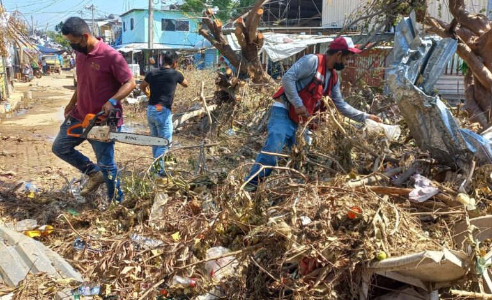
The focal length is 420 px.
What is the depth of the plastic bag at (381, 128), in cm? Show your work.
Endpoints: (363, 126), (400, 134)
Real size: about 31.6 cm
Apparent size = sqrt((400 - 363)^2 + (134 - 126)^2) = 38 px
Depth = focal length * real size / apparent size = 420 * 31.6 / 38 = 349.3 cm
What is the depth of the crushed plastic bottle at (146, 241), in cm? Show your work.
Endpoints: (129, 235), (162, 244)
Real size: about 24.6 cm
Apparent size = sqrt((162 - 129)^2 + (244 - 235)^2) = 34 px
Depth = focal length * real size / apparent size = 420 * 24.6 / 34 = 303.9 cm
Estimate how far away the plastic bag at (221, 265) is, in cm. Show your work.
Endpoints: (219, 246), (219, 280)
Real size: about 22.6 cm
Apparent size = 280 - 246 = 34 px
Depth = focal length * real size / apparent size = 420 * 22.6 / 34 = 279.2 cm
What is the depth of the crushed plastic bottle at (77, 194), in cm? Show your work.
Endpoints: (72, 184), (82, 203)
Real size: about 21.7 cm
Apparent size = sqrt((82 - 72)^2 + (203 - 184)^2) = 21 px
Depth = focal length * real size / apparent size = 420 * 21.7 / 21 = 434.0 cm
